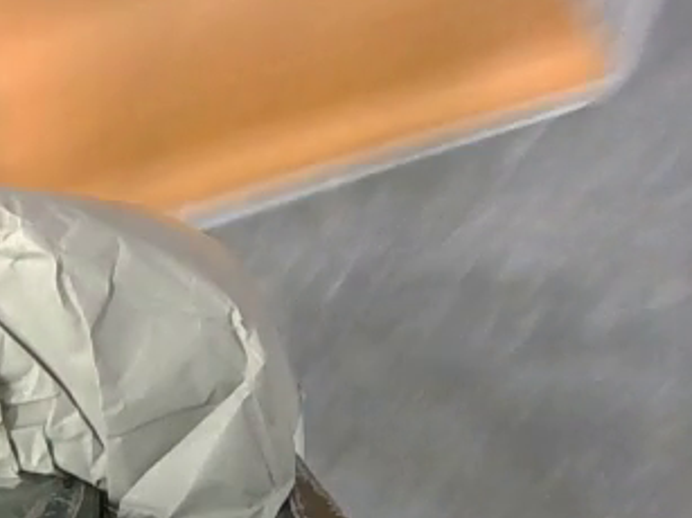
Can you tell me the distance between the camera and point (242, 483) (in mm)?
112

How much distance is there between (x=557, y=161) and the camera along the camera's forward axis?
1.286 feet

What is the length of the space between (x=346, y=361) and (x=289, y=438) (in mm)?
257

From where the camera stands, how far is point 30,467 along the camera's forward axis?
0.364 ft

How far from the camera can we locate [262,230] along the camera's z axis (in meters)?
0.393

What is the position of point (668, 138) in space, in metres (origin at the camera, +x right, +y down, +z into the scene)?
(0.129, -0.048, 0.391)

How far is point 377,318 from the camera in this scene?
0.378 meters

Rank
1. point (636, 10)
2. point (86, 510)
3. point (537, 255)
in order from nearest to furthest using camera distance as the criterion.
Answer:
point (86, 510) → point (537, 255) → point (636, 10)

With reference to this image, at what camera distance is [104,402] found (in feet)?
0.355

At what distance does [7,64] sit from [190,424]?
1.165ft

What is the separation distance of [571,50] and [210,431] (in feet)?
1.046

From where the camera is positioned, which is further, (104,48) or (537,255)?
(104,48)

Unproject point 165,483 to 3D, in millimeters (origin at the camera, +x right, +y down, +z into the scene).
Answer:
(-23, 29, 110)

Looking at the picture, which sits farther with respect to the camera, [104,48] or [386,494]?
[104,48]

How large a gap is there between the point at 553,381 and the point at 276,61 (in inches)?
7.15

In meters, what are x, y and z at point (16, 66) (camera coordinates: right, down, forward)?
(-0.158, -0.093, 0.414)

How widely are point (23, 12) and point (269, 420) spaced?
1.209 ft

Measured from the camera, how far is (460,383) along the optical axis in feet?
1.206

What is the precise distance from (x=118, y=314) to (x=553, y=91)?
12.14 inches

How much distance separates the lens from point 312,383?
37.2cm

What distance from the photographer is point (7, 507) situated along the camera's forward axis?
112 millimetres

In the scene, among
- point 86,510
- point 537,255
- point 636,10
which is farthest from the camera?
point 636,10

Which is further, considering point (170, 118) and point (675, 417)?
point (170, 118)
